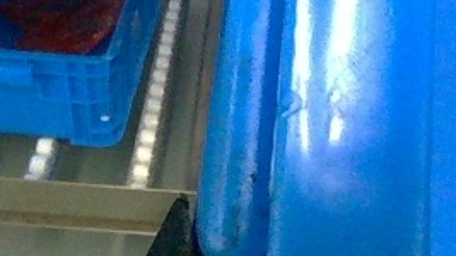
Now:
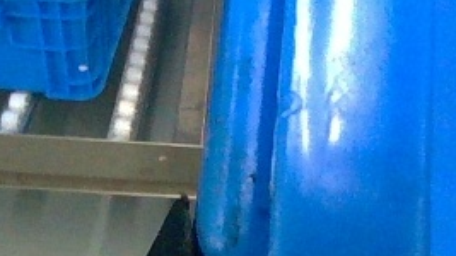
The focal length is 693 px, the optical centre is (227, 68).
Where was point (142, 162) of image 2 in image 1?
[156, 206]
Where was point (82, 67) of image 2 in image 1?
[104, 117]
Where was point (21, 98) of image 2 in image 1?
[48, 143]
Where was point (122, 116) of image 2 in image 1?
[139, 162]
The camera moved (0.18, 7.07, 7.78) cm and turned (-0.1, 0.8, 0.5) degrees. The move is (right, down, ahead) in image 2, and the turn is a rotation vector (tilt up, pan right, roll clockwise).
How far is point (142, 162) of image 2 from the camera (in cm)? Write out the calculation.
In image 1: (156, 206)
Lens distortion: small
Corrected for the turn = (156, 206) rotated by (0.1, -0.8, -0.5) degrees = (147, 206)
Disparity in y = 206 - 162 = 44 px
Pixels from centre = 206 - 68 = 138 px
Depth = (focal length * move down - pixels from centre * move ahead) / disparity = (693 * 7.07 - 138 * 7.78) / 44 = (4899.51 - 1073.64) / 44 = 3825.87 / 44 = 87.0 cm
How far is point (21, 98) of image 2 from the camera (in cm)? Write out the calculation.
In image 1: (48, 143)
Lens distortion: small
Corrected for the turn = (48, 143) rotated by (0.1, -0.8, -0.5) degrees = (38, 144)
Disparity in y = 144 - 98 = 46 px
Pixels from centre = 144 - 68 = 76 px
Depth = (focal length * move down - pixels from centre * move ahead) / disparity = (693 * 7.07 - 76 * 7.78) / 46 = (4899.51 - 591.28) / 46 = 4308.23 / 46 = 93.7 cm
